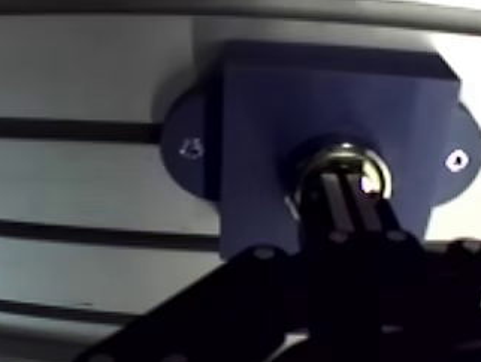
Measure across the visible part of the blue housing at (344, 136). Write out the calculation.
Physical size: about 11.3 cm
Opposite edges: (161, 156), (475, 122)
Apparent size = sqrt((475 - 161)^2 + (156 - 122)^2) = 316 px
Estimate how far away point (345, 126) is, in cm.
17.9
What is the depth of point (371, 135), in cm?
18.1
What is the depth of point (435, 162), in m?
0.184
